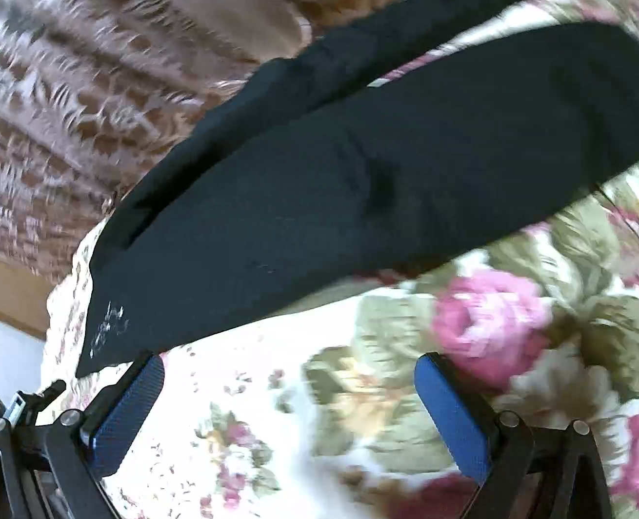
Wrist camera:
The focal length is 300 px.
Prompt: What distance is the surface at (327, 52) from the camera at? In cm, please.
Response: 28.8 cm

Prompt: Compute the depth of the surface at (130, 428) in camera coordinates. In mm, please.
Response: 70 mm

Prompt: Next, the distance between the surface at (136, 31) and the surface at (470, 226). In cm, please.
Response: 50.4 cm

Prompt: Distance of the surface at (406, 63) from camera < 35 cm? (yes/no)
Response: Yes

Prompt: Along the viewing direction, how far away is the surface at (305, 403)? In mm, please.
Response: 141 mm

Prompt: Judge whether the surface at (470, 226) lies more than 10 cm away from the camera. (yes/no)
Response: Yes

